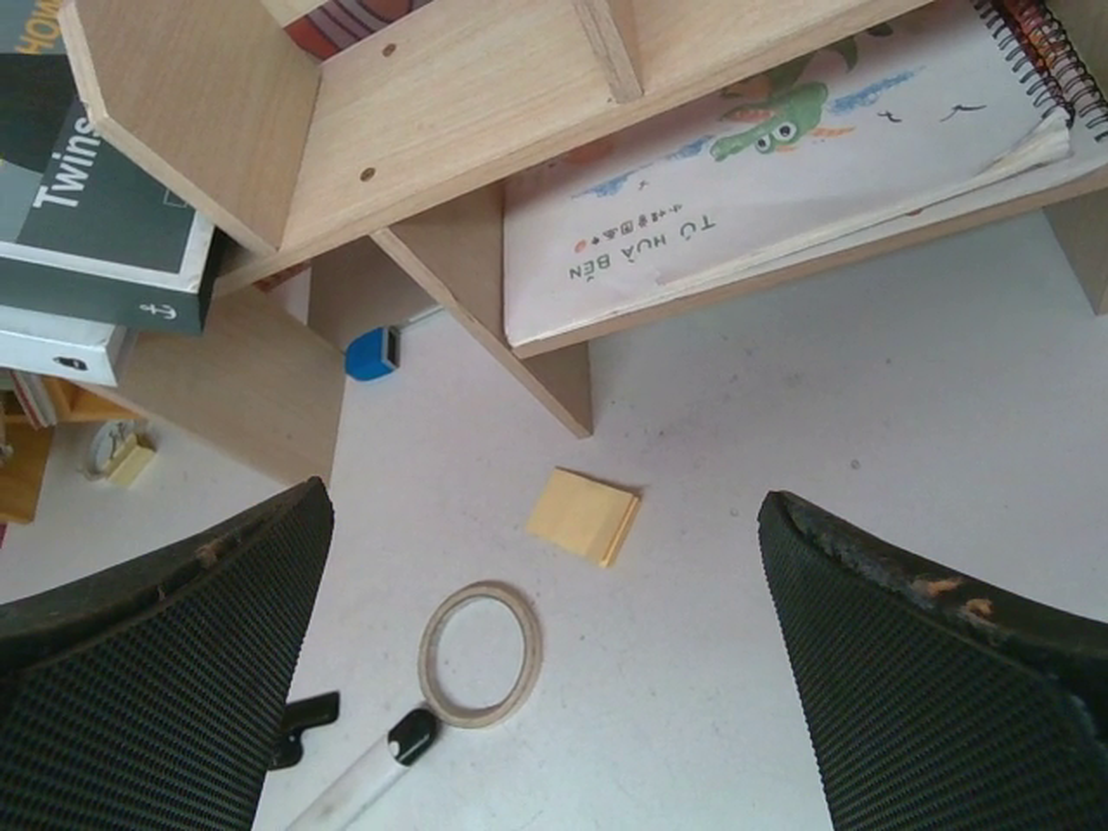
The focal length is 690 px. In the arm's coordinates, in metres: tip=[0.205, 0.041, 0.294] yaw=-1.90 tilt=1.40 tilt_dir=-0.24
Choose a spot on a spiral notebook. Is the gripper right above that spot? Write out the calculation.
Spiral notebook: pixel (956, 108)
Spot straight below the gripper: (782, 682)
Error right in the picture: about 0.137 m
Error up in the picture: about 0.229 m
Picture right, in the arm's axes = (cos(yaw), sin(yaw)) = (cos(-1.90), sin(-1.90)) = (-0.323, -0.946)
Picture up, in the arm's axes = (-sin(yaw), cos(yaw)) = (0.946, -0.323)
Move = error right * picture right + error up * picture up = 0.137 * (-0.323, -0.946) + 0.229 * (0.946, -0.323) = (0.172, -0.204) m
New position = tip + move = (0.205, 0.041) + (0.172, -0.204) = (0.377, -0.163) m
Distance to move = sqrt(0.172^2 + (-0.204)^2) = 0.267 m
Lined up (within 0.02 m)? 0.267 >= 0.02, so no
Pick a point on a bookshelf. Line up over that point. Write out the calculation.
Bookshelf: pixel (390, 142)
Spot straight below the gripper: (782, 682)
Error right in the picture: about -0.108 m
Error up in the picture: about 0.216 m
Picture right, in the arm's axes = (cos(yaw), sin(yaw)) = (cos(-1.90), sin(-1.90)) = (-0.323, -0.946)
Picture up, in the arm's axes = (-sin(yaw), cos(yaw)) = (0.946, -0.323)
Move = error right * picture right + error up * picture up = -0.108 * (-0.323, -0.946) + 0.216 * (0.946, -0.323) = (0.239, 0.032) m
New position = tip + move = (0.205, 0.041) + (0.239, 0.032) = (0.444, 0.073) m
Distance to move = sqrt(0.239^2 + 0.032^2) = 0.241 m
Lined up to begin with (within 0.02 m)? 0.241 >= 0.02, so no
